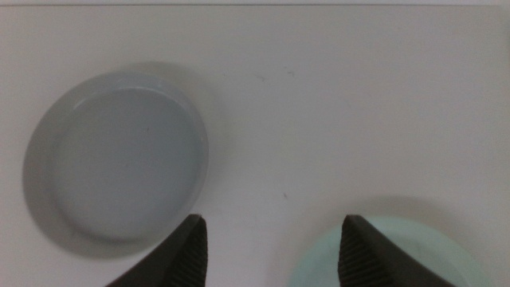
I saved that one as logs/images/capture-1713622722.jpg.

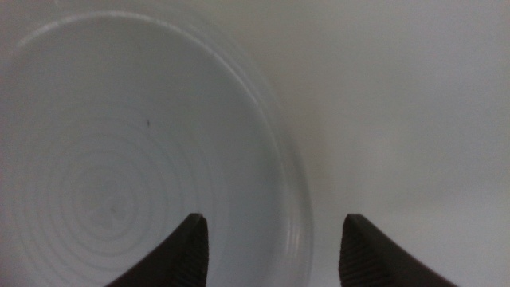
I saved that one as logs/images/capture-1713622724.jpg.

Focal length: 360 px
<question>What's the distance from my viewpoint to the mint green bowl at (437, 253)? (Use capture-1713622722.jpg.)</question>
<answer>Close to 31.0 cm.</answer>
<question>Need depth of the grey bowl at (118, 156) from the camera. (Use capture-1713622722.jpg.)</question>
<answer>Around 37.1 cm.</answer>
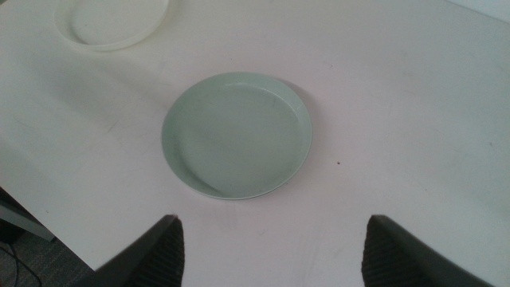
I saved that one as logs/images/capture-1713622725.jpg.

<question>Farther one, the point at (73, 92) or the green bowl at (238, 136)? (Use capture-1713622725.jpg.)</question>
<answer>The point at (73, 92), I'd say.</answer>
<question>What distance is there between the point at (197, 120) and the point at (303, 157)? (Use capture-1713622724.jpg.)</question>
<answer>Estimated: 4.7 cm.</answer>
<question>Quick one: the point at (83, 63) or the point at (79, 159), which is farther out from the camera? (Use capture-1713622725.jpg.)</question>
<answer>The farther one is the point at (83, 63).</answer>
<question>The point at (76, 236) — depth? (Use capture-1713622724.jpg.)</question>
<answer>Close to 16.7 cm.</answer>
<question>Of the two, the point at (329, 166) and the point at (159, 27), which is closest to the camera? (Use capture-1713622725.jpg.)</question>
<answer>The point at (329, 166) is closest.</answer>
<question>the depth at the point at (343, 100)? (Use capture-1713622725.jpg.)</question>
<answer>47.1 cm or so.</answer>
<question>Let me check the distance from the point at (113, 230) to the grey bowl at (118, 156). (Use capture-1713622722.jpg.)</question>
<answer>roughly 7.5 cm</answer>
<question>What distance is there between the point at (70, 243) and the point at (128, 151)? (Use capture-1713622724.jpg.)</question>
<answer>My estimate is 5.5 cm.</answer>
